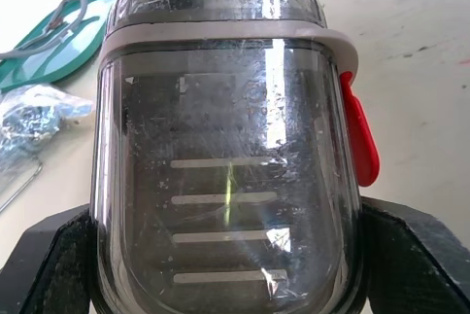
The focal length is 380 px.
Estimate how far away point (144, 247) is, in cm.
8.3
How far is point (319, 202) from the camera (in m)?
0.083
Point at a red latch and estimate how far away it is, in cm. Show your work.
Position in the image: (358, 131)
Edges: (349, 73), (371, 184)
Apparent size = sqrt((371 - 349)^2 + (184 - 73)^2) = 113 px
True size: about 3.1 cm
Distance = focal length * true size / apparent size = 380 * 3.1 / 113 = 10.4 cm
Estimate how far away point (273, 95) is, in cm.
9.0
